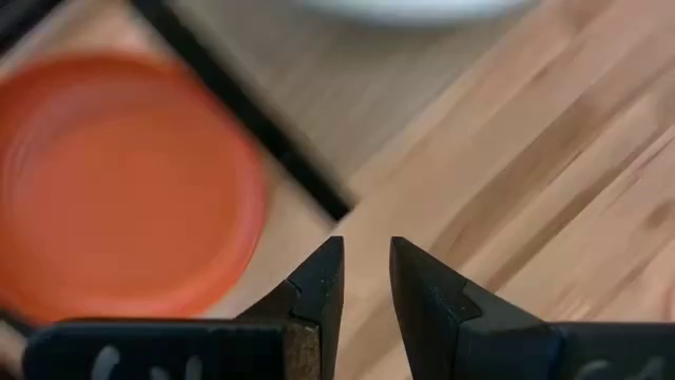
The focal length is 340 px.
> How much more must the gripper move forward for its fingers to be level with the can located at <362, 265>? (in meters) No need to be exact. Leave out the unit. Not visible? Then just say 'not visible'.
not visible
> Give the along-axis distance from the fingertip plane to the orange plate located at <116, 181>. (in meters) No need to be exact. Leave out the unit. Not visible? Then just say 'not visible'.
0.14
